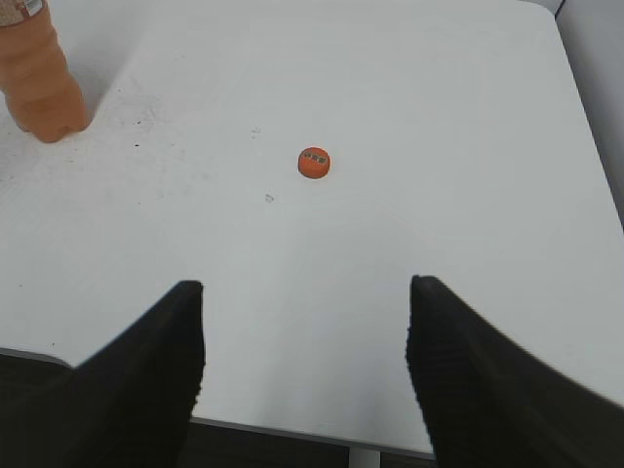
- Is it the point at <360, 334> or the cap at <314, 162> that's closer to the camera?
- That's the point at <360, 334>.
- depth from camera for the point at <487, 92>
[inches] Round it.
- Somewhere near 21 in.
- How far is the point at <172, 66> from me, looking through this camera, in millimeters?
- The point at <172, 66> sits about 500 mm away.
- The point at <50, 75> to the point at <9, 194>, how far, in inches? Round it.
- That's roughly 4 in.
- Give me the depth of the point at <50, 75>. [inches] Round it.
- Approximately 16 in.
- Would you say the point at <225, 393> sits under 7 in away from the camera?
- No
